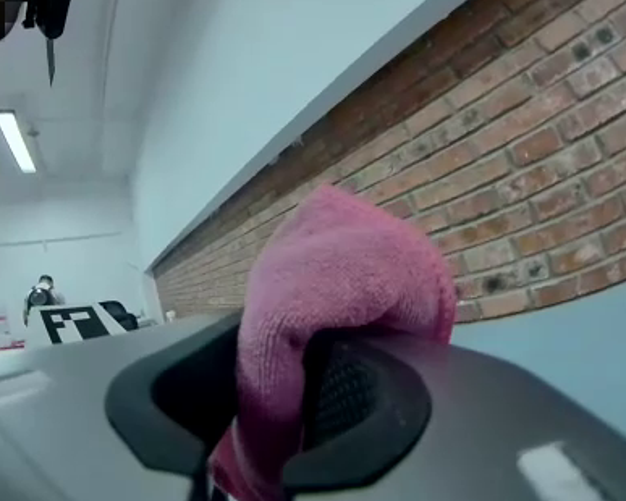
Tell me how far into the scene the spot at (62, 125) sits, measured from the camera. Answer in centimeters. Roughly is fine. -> Approx. 177 cm
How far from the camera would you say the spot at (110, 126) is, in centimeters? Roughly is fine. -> Approx. 219 cm
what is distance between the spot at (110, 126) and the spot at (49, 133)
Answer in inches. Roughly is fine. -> Approx. 35 in
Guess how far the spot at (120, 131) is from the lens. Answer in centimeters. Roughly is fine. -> Approx. 236 cm
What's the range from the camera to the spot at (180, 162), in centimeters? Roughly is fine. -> Approx. 134 cm
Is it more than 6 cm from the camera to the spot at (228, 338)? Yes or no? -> Yes
